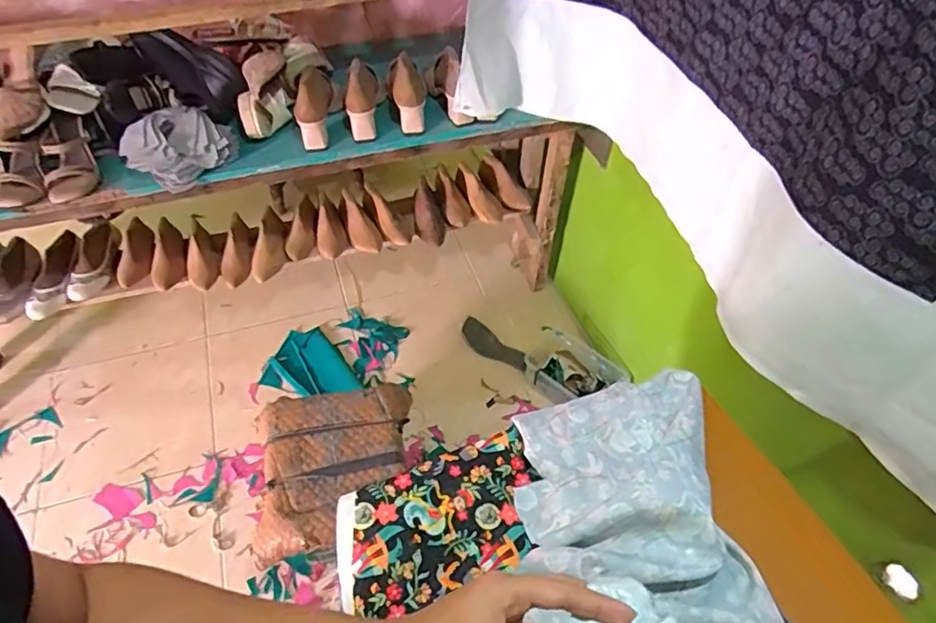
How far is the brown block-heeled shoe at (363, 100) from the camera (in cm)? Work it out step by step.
Opposite edges: (360, 59), (356, 142)
Real size across the view ≈ 17.4 cm
Apparent size = √((360 − 356)² + (142 − 59)²) = 83 px
Focal length ≈ 590 px
Distance = focal length × real size ÷ apparent size = 590 × 17.4 ÷ 83 = 123.7 cm
